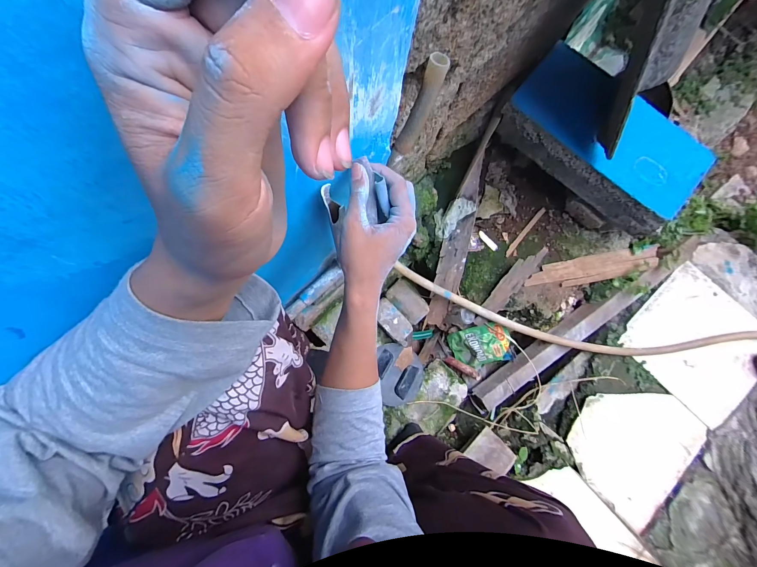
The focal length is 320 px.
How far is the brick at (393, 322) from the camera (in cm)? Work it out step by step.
Opposite edges: (378, 307), (410, 341)
True span ≈ 10.9 cm
Span in the image = √((410 − 378)² + (341 − 307)²) = 47 px
Distance = focal length × true span / span in the image = 320 × 10.9 / 47 = 74.2 cm
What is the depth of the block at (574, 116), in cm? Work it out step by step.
Opposite edges: (524, 81), (686, 204)
True span ≈ 42.3 cm
Span in the image = √((686 − 524)² + (204 − 81)²) = 203 px
Distance = focal length × true span / span in the image = 320 × 42.3 / 203 = 66.7 cm
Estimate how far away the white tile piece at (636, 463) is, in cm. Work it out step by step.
Opposite edges: (671, 395), (598, 495)
True span ≈ 27.7 cm
Span in the image = √((671 − 598)² + (495 − 395)²) = 124 px
Distance = focal length × true span / span in the image = 320 × 27.7 / 124 = 71.5 cm
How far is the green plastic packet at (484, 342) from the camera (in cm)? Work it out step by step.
Opposite edges: (452, 352), (511, 338)
True span ≈ 15.2 cm
Span in the image = √((511 − 452)² + (352 − 338)²) = 61 px
Distance = focal length × true span / span in the image = 320 × 15.2 / 61 = 79.7 cm
